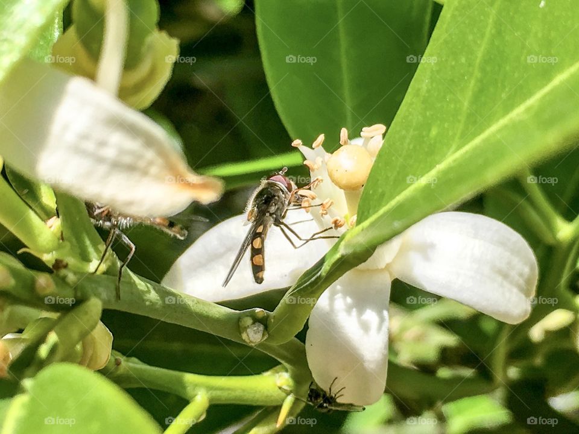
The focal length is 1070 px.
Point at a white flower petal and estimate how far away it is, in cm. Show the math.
Position in the image: (224, 251)
Edges: (163, 278), (324, 242)
Size in the image = √((324 - 163)² + (278 - 242)²) = 165 px
True size ≈ 1.2 cm
Depth = focal length × true size / size in the image = 1070 × 1.2 / 165 = 7.8 cm
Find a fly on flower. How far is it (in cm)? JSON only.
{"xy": [272, 214], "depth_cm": 8.0}
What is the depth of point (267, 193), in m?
0.082
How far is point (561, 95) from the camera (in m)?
0.052
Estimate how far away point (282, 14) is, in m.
0.080
